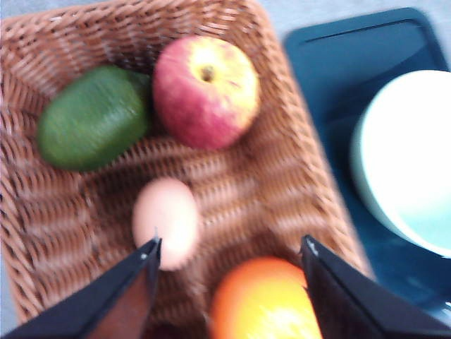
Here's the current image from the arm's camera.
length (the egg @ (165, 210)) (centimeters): 6.0
